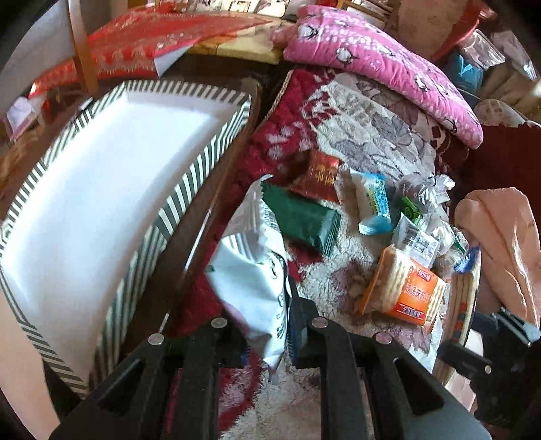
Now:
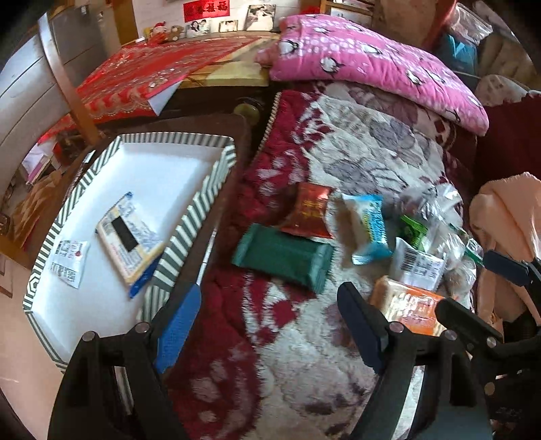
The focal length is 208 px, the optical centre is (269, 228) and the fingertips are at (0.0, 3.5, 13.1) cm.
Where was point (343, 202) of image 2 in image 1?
[349, 176]
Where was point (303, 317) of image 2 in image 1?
[309, 281]
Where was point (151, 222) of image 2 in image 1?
[150, 172]
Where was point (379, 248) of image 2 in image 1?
[383, 222]
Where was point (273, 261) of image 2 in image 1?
[281, 220]
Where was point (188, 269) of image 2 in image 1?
[189, 218]
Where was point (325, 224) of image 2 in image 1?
[335, 190]
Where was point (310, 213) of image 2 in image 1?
[323, 177]
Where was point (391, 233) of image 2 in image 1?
[391, 211]
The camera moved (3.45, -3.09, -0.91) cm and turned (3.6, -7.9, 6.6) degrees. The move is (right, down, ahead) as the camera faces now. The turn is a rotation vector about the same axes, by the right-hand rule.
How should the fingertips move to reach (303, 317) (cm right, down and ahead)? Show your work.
Same point in image 1: (309, 281)
Lens distortion: small
Without the rotation = (309, 281) rotated by (-3.6, 7.9, -6.6) degrees = (348, 291)
Disparity in x = 348 - 303 = 45 px
Pixels from centre = 348 - 269 = 79 px
Depth = (focal length · move right - pixels from centre · move ahead) / disparity = (208 · 3.45 - 79 · (-0.91)) / 45 = (717.6 - (-71.89)) / 45 = 789.49 / 45 = 17.5 cm
Right of the camera ≈ 3.1 cm
Down from the camera ≈ 8.2 cm
Offset = (right, down, depth) - fingertips = (3.1, 8.2, 17.5) - (0.0, 3.5, 13.1) = (3.1, 4.7, 4.4) cm
Would the fingertips close on that exact spot? no
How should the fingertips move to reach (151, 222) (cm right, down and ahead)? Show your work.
Same point in image 1: (150, 172)
Lens distortion: significant, but it mostly cancels in the depth
Without the rotation = (150, 172) rotated by (-3.6, 7.9, -6.6) degrees = (182, 200)
Disparity in x = 182 - 151 = 31 px
Pixels from centre = 182 - 269 = -87 px
Depth = (focal length · move right - pixels from centre · move ahead) / disparity = (208 · 3.45 - (-87) · (-0.91)) / 31 = (717.6 - 79.17) / 31 = 638.43 / 31 = 20.6 cm
Right of the camera ≈ -13.1 cm
Down from the camera ≈ -0.6 cm
Offset = (right, down, depth) - fingertips = (-13.1, -0.6, 20.6) - (0.0, 3.5, 13.1) = (-13.1, -4.1, 7.5) cm
Would the fingertips close on that exact spot? no
